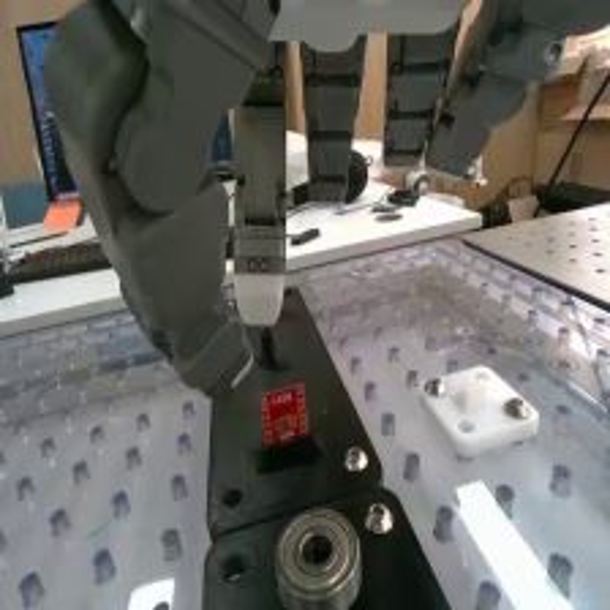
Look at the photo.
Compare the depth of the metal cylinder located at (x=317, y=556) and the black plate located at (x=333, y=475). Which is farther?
The black plate
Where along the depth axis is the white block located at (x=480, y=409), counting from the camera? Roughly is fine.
Around 17 centimetres
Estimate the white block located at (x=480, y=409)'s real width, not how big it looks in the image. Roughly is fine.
Around 4 centimetres
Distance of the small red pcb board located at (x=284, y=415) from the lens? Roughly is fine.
Around 16 centimetres
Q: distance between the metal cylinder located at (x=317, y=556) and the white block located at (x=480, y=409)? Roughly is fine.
Around 10 centimetres
